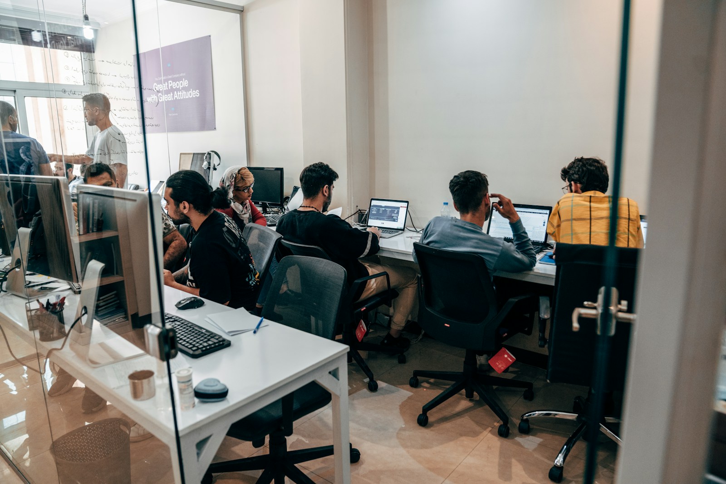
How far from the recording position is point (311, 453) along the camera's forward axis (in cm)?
185

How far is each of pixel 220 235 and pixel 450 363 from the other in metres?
1.73

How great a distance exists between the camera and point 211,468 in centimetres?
179

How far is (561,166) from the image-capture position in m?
2.94

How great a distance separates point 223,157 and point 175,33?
1.36m

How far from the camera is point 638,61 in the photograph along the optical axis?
2.59 feet

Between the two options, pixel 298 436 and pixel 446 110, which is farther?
pixel 446 110

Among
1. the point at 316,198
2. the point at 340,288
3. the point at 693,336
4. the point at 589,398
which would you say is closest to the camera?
the point at 693,336

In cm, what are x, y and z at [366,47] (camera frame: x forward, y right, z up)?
(372, 3, 151)

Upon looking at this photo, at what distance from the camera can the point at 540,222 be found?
2.92m

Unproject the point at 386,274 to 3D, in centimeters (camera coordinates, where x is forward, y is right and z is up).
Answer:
(280, 14, -19)

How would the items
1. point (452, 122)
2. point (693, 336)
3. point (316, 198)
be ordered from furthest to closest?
point (452, 122), point (316, 198), point (693, 336)

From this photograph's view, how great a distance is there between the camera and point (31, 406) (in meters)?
1.61

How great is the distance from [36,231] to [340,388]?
1087 mm

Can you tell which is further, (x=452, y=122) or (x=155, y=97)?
(x=155, y=97)

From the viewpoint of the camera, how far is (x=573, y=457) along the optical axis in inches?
82.0

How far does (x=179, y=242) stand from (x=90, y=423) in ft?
4.96

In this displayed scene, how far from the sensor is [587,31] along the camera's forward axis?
107 inches

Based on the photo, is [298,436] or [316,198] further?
[316,198]

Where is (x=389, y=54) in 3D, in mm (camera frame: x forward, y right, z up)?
(3604, 203, 1411)

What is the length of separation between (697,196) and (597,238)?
4.35 feet

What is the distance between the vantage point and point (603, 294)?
0.69 metres

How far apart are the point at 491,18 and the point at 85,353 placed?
2.95 meters
